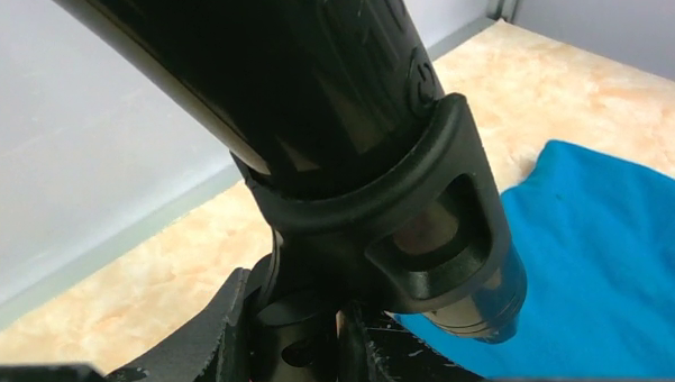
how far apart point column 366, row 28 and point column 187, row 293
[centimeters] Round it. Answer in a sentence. In the real scene, point column 366, row 28 and point column 187, row 293 are separated by 28 centimeters, point to point.
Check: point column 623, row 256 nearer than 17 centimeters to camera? nope
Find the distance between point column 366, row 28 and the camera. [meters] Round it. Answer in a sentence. From where the picture was taken, point column 366, row 28 is about 0.07 meters away.
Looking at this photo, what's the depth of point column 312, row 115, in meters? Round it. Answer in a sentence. In camera coordinates, point column 312, row 115 has a depth of 0.08 meters.
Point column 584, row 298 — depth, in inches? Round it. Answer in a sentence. The depth of point column 584, row 298 is 12 inches.
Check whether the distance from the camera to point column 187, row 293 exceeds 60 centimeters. nope
